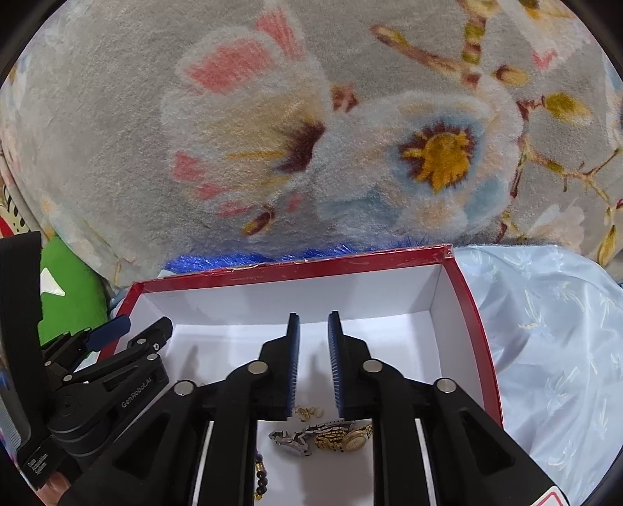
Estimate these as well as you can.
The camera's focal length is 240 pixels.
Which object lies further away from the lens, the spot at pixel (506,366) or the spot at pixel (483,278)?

spot at pixel (483,278)

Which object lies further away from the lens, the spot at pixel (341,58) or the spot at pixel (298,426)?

spot at pixel (298,426)

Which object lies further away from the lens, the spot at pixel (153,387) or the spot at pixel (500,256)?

spot at pixel (500,256)

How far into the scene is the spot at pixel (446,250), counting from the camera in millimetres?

157

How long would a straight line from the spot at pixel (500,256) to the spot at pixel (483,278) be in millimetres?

43

